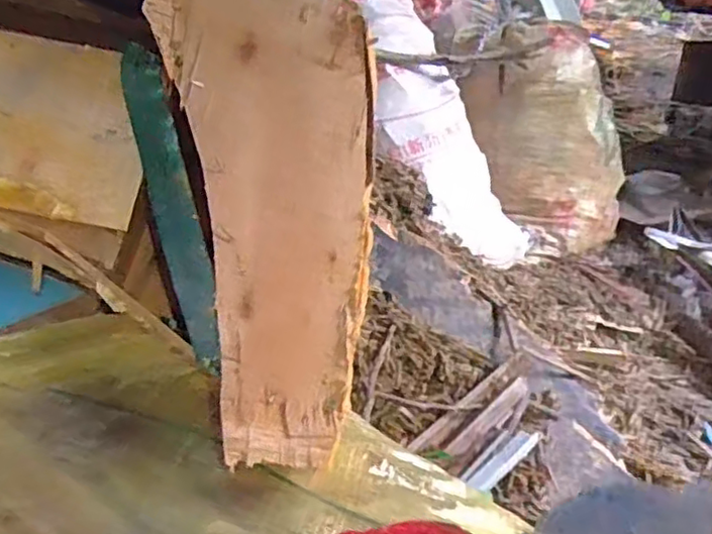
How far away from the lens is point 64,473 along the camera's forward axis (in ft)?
2.136

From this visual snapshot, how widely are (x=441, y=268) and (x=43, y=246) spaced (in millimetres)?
632

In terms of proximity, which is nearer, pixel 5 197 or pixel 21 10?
pixel 5 197

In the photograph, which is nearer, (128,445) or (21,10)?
(128,445)

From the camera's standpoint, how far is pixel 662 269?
5.254ft

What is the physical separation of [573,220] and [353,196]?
98.4 cm

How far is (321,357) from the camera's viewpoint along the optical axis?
69.4 cm

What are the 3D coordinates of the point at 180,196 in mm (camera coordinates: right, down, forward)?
(-207, -83, 769)

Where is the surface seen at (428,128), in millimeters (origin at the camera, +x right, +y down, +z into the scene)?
(140, -271, 1315)

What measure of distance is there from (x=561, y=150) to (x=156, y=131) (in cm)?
105.2

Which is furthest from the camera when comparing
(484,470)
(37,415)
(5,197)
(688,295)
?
(688,295)

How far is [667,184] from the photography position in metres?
1.927

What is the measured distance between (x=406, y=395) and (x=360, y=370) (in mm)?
82

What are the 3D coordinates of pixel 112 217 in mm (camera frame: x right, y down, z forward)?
(-285, -58, 758)

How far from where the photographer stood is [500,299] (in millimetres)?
1251

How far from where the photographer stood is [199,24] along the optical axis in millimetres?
804

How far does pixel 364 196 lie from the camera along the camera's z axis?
30.26 inches

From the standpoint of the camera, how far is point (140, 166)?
2.550ft

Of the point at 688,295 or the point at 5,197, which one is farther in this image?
the point at 688,295

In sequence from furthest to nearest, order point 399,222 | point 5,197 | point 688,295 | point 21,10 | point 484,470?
point 688,295 > point 399,222 > point 21,10 > point 484,470 > point 5,197

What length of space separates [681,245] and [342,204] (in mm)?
1044

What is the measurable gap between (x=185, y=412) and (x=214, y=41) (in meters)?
0.447

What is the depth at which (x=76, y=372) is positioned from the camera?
0.737 metres
